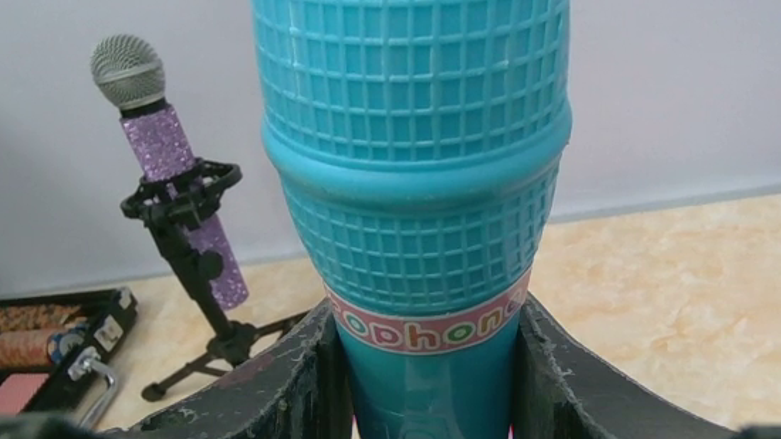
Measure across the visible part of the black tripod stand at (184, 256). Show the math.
Real size ~ 15.2 cm
Edges: (156, 182), (225, 360)
Apparent size = sqrt((225 - 156)**2 + (360 - 182)**2) = 191 px
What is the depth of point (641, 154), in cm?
63.4
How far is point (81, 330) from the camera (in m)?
0.610
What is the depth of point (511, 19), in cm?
6.7
